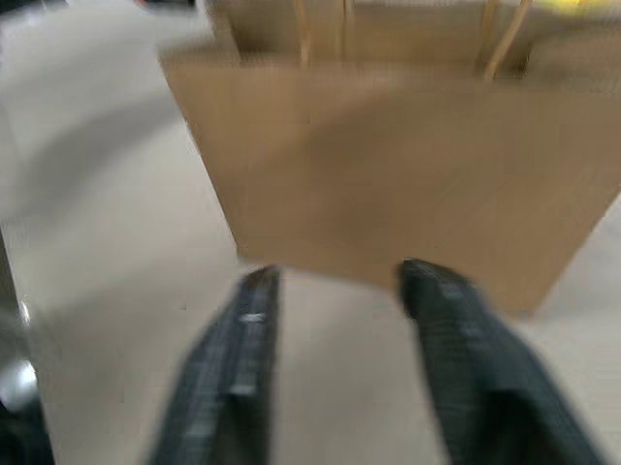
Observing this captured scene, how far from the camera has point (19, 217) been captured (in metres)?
0.33

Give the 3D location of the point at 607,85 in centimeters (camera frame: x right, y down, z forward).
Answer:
(9.9, -4.8, 12.4)

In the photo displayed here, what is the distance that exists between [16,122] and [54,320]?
27.8 centimetres

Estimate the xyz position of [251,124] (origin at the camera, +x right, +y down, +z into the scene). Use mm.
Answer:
(-26, -52, 185)

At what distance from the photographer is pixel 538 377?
0.06m

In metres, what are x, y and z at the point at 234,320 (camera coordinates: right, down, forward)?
(-0.013, 0.016, 0.072)

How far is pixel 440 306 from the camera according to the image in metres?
0.08

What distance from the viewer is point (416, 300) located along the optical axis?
0.09m

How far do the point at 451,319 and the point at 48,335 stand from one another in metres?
0.28

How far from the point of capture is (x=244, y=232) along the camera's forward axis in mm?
248

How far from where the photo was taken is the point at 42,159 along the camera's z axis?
1.226ft

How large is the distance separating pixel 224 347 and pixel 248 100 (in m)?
0.14

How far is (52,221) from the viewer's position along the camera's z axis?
32.2cm

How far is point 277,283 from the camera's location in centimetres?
9.6

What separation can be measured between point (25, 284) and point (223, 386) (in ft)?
1.00

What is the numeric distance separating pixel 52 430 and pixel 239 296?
22.9 centimetres

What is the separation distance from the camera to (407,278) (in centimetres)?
9.3

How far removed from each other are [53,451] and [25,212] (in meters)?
0.21
